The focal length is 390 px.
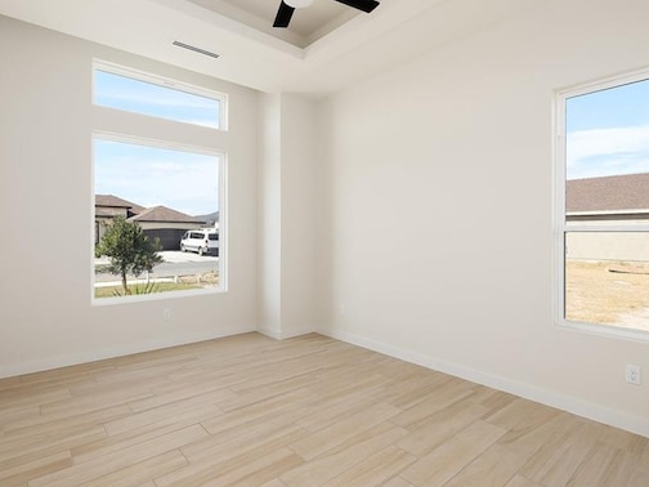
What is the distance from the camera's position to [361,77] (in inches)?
170

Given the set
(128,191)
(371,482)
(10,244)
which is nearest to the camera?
(371,482)

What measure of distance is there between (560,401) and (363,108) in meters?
3.34

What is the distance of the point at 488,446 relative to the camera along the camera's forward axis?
2327 millimetres

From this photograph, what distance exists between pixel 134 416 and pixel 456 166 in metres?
3.21

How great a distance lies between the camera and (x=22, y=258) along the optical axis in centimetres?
345

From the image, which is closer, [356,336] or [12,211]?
[12,211]

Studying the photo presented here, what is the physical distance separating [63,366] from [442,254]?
366 centimetres

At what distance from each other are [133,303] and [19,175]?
1538 mm

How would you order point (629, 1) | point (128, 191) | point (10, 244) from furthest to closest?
point (128, 191) > point (10, 244) > point (629, 1)

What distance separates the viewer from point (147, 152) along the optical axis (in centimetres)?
432

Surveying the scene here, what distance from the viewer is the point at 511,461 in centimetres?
217

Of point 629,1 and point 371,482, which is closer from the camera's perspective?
point 371,482

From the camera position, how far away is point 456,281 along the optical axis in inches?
138

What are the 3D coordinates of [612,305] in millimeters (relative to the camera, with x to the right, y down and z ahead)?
(1985, 431, 2683)

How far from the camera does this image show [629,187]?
2628 millimetres

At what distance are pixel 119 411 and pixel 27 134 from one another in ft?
8.26

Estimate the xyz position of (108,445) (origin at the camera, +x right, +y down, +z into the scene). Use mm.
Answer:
(-1285, 1203, 2351)

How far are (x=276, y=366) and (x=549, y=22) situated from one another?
3.62 m

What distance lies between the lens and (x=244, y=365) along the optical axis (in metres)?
3.78

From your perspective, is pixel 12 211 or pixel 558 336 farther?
pixel 12 211

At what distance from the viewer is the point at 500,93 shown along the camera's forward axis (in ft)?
10.5

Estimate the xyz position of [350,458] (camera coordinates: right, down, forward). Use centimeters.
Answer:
(15, 122, 222)
